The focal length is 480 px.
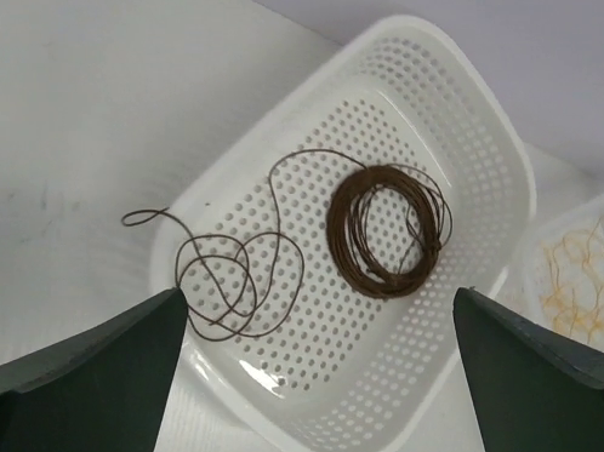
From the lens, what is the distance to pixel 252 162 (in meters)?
0.408

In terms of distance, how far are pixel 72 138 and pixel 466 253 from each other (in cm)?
36.0

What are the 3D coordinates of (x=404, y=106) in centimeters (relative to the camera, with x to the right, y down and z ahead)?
(10.6, -12.4, 49.1)

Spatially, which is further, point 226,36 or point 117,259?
point 226,36

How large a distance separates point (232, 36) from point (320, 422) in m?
0.337

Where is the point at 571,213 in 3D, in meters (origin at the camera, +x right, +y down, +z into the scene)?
(0.266, -0.012, 0.455)

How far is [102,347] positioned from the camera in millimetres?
97

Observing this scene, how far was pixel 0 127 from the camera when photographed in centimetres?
33.3

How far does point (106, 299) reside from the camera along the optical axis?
1.128 feet

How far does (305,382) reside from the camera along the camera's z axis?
0.403 meters

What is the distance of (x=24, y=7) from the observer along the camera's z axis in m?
0.352

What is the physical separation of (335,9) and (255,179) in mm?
174

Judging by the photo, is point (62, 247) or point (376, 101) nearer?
point (62, 247)

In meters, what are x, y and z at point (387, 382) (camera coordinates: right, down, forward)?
(0.072, 0.132, 0.392)

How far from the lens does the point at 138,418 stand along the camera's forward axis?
112mm

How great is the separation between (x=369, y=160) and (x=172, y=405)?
0.282 metres

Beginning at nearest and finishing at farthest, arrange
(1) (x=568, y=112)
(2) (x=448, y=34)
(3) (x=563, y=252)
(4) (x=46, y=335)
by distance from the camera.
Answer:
(4) (x=46, y=335) → (2) (x=448, y=34) → (1) (x=568, y=112) → (3) (x=563, y=252)

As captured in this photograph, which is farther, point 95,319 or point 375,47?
point 375,47

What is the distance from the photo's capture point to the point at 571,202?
62.6 cm

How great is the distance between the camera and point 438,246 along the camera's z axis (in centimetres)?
48.0

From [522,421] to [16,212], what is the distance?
33.7 cm

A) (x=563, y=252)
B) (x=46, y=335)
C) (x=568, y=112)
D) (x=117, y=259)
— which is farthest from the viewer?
(x=563, y=252)

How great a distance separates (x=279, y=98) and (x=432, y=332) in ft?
0.818
